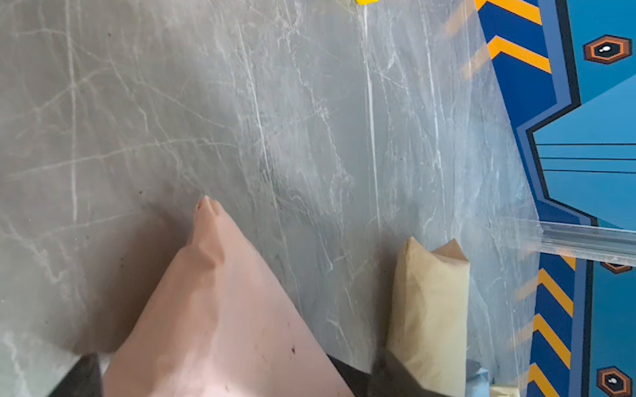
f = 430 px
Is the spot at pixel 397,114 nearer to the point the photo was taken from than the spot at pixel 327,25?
No.

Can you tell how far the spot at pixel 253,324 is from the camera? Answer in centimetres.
15.5 centimetres.

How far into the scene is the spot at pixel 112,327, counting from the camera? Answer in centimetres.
15.0 centimetres.

